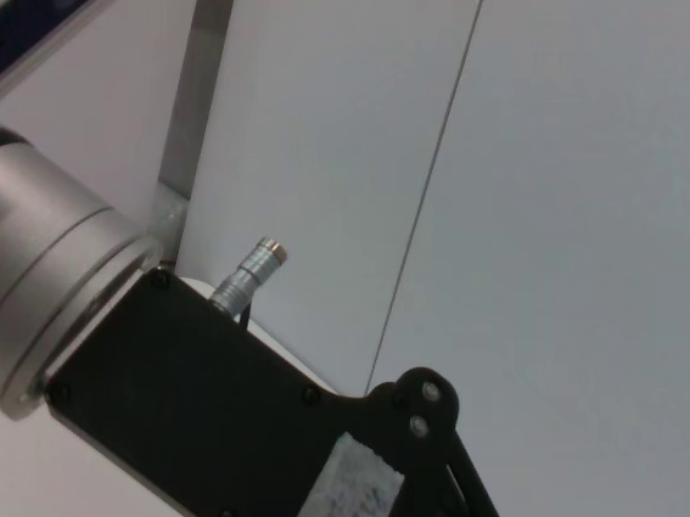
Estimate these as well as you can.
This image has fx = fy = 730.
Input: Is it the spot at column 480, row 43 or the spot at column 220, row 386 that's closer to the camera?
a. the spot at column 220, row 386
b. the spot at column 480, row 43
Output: a
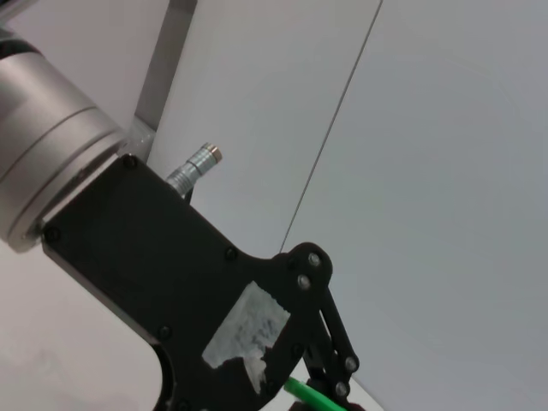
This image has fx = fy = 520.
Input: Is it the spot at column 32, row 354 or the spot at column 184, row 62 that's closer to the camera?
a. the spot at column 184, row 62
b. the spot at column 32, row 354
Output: b
